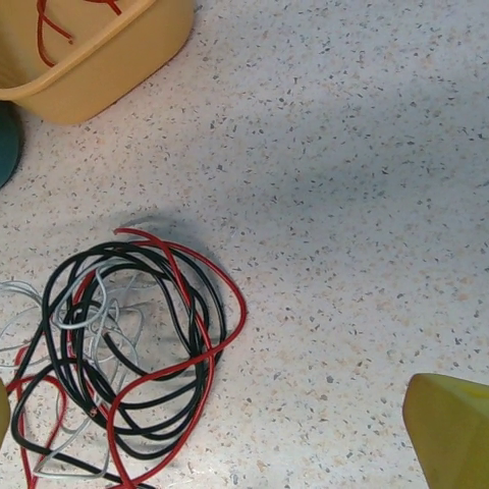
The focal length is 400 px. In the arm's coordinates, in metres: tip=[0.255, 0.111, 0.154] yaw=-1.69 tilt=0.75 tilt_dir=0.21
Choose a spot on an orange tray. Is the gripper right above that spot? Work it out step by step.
Orange tray: pixel (92, 66)
Spot straight below the gripper: (278, 368)
Error right in the picture ≈ -0.094 m
Error up in the picture ≈ 0.175 m
Picture right, in the arm's axes = (cos(yaw), sin(yaw)) = (cos(-1.69), sin(-1.69)) = (-0.119, -0.993)
Picture up, in the arm's axes = (-sin(yaw), cos(yaw)) = (0.993, -0.119)
Move = error right · picture right + error up · picture up = -0.094 · (-0.119, -0.993) + 0.175 · (0.993, -0.119) = (0.185, 0.073) m
New position = tip + move = (0.255, 0.111) + (0.185, 0.073) = (0.440, 0.184) m
Distance to move = √(0.185² + 0.073²) = 0.199 m
Lined up (within 0.02 m)? 0.199 ≥ 0.02, so no
